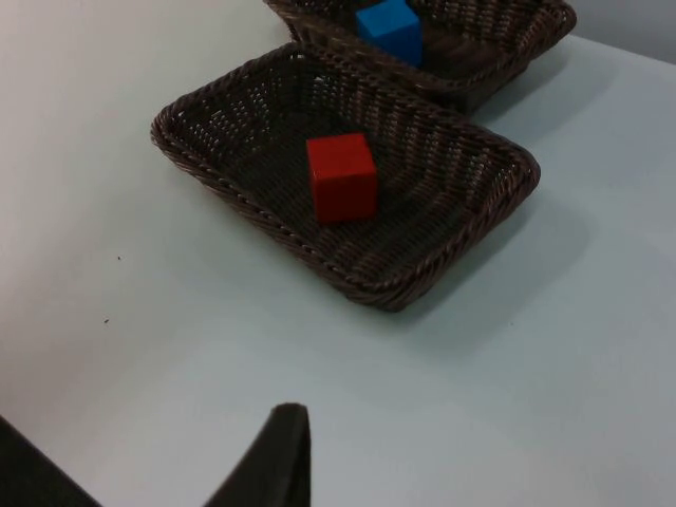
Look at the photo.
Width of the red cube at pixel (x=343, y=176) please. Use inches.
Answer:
~2.0 inches
